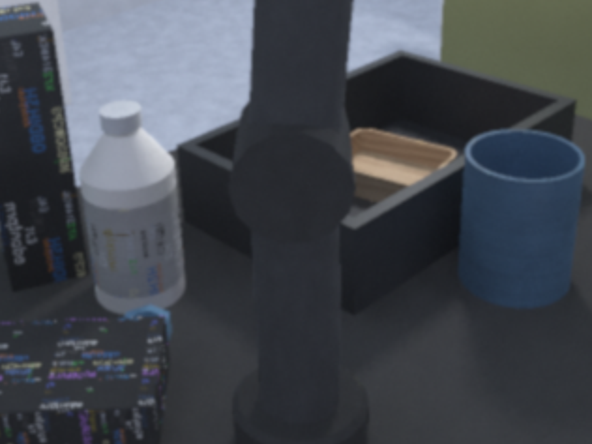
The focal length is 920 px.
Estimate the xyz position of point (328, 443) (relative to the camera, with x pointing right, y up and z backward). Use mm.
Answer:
(18, -124, -536)

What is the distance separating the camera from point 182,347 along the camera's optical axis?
0.66m

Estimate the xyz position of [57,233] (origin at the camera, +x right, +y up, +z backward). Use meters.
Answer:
(-0.187, -0.009, -0.713)

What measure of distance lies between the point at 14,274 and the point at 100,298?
0.241 ft

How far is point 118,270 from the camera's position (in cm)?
67.6

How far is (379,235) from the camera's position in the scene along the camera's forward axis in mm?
676

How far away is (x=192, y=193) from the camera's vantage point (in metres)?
0.79

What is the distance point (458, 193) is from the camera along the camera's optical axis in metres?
0.74

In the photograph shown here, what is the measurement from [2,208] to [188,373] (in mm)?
192

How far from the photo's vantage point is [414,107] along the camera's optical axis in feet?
3.14

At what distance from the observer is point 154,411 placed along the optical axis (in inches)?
22.00

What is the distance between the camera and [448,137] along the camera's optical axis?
0.94 meters

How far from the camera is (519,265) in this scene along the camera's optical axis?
2.216ft

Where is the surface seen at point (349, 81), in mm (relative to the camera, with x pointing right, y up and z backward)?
(52, 137, -893)
